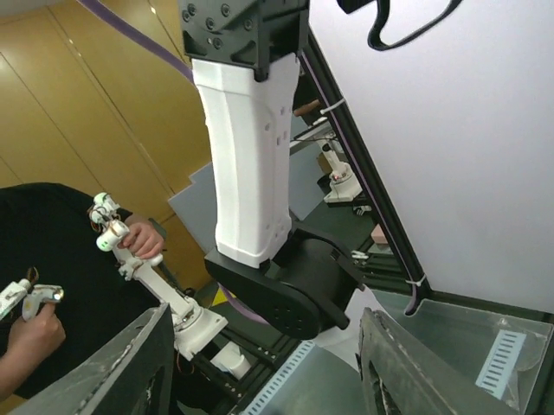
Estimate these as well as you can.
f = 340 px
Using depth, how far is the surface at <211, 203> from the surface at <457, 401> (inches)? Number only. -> 132.9
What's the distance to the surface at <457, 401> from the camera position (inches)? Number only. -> 2.1
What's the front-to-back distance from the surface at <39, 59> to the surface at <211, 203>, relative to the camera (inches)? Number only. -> 29.7
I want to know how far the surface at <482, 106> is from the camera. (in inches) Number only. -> 17.5
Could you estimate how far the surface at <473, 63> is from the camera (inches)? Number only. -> 16.7
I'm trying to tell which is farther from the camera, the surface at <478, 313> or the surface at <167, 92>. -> surface at <167, 92>
